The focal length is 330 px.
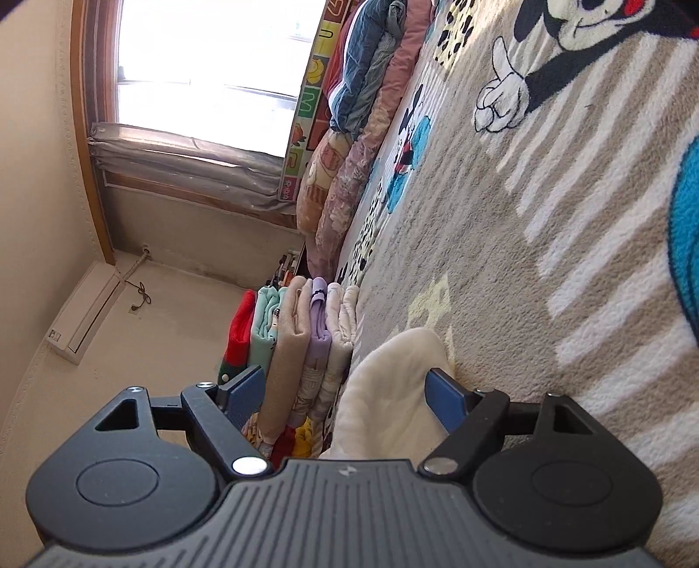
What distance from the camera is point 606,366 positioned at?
0.07 metres

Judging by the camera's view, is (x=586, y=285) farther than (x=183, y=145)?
No

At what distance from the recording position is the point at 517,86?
164 mm

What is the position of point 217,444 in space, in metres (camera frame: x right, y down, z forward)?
(-0.027, 0.032, 0.061)

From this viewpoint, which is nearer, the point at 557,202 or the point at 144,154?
the point at 557,202

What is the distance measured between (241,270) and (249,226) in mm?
452

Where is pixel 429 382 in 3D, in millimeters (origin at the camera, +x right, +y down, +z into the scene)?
(36, 38, 134)

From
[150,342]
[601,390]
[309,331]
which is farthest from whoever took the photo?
[150,342]

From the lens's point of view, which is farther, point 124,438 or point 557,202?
point 557,202

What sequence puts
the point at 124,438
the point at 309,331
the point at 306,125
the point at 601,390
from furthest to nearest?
the point at 306,125
the point at 309,331
the point at 601,390
the point at 124,438

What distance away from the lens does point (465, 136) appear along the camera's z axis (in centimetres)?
24.4

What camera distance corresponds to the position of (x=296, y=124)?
4.742ft

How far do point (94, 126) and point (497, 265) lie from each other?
96.59 inches

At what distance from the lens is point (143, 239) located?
2274 millimetres

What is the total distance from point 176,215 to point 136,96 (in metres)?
0.92

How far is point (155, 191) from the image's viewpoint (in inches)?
73.81

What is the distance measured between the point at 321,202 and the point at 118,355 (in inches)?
70.49

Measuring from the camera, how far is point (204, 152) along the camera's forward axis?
5.096 feet

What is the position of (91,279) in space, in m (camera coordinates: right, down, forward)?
(-1.999, -0.123, 1.982)

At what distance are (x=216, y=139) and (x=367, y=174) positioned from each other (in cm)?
106.5

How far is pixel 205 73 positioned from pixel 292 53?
484 mm

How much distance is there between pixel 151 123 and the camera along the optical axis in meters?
1.52

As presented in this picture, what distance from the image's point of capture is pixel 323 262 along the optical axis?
5.083ft
